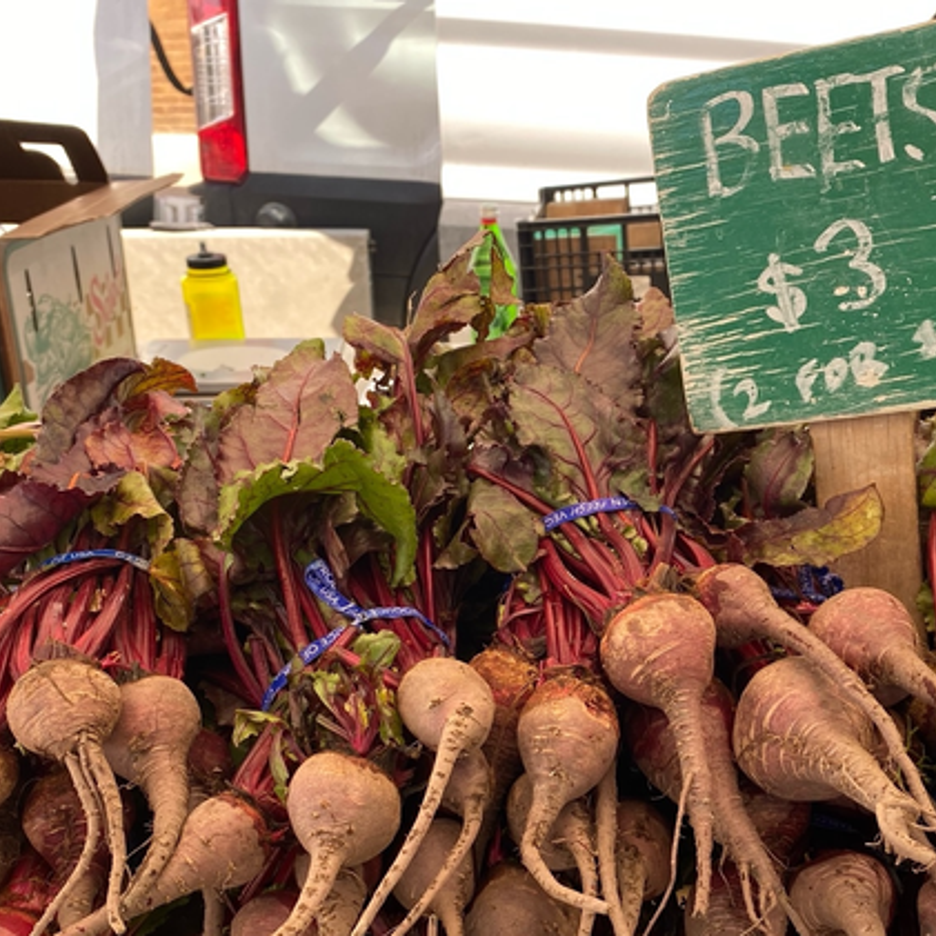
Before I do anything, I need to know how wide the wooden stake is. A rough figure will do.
4cm.
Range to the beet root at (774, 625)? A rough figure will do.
46cm.
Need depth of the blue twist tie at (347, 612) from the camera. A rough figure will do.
50cm.
